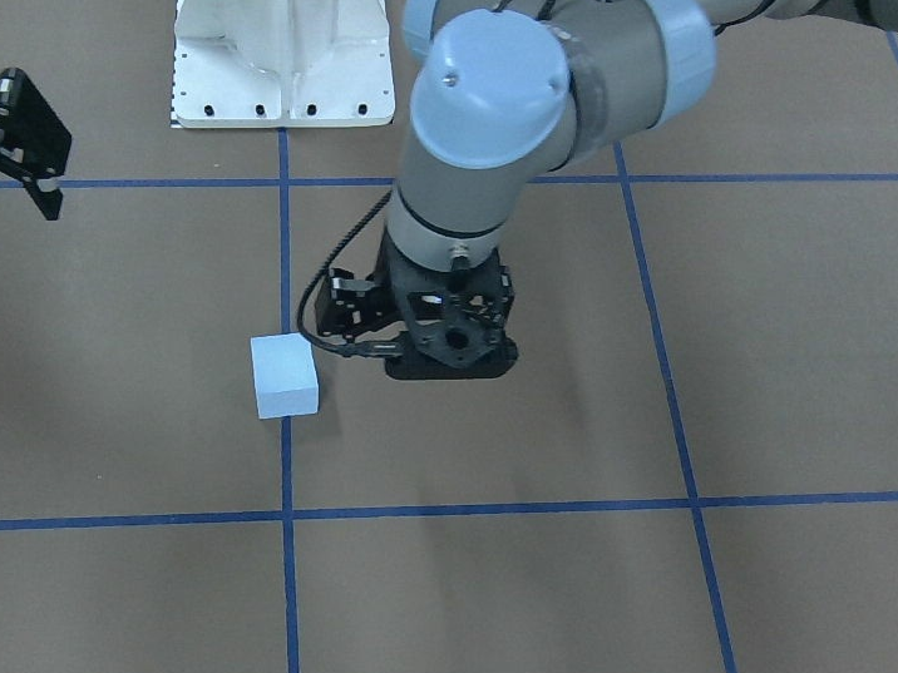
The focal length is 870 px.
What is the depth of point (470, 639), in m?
0.791
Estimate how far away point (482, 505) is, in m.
0.849
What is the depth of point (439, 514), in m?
0.842
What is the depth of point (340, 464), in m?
0.854
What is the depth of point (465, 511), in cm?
84.4
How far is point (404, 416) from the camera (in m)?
0.881
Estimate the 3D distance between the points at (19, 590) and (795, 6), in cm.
84.2
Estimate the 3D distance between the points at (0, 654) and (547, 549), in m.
0.513
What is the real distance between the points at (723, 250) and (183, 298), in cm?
61.0
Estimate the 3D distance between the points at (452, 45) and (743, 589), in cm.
61.7
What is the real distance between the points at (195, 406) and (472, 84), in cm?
52.1
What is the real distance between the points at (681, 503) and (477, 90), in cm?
56.2
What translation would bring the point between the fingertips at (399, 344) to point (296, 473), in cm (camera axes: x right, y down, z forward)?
-9.4, 11.8, 11.6
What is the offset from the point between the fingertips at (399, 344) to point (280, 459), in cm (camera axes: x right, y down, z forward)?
-11.1, 10.5, 12.1
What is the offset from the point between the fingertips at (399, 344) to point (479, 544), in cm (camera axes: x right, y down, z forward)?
8.3, 18.6, 9.8
